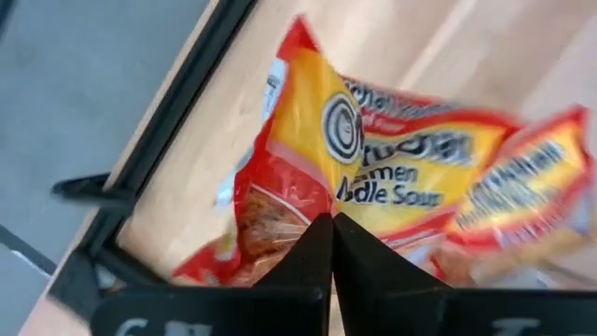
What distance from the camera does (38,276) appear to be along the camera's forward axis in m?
1.254

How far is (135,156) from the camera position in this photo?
28.8 centimetres

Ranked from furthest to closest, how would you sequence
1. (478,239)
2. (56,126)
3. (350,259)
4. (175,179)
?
1. (56,126)
2. (175,179)
3. (478,239)
4. (350,259)

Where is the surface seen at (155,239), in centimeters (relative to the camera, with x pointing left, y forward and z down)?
(14.8, 30.5, 6.9)

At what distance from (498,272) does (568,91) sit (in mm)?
161

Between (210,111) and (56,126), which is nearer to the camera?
(210,111)

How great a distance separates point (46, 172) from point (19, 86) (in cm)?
35.0

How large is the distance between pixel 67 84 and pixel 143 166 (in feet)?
3.926

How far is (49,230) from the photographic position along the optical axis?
1.227m

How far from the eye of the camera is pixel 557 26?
0.244m

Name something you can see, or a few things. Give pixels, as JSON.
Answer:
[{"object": "red packet", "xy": [317, 150]}]

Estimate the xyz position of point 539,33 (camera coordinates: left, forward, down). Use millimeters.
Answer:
(-197, 246, -114)

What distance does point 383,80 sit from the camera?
0.265 m

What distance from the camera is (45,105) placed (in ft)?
3.861

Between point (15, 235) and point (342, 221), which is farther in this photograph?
point (15, 235)

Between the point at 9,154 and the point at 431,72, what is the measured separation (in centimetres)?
161.2

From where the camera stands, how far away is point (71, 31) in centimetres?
113.6

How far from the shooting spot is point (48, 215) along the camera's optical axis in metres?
1.223
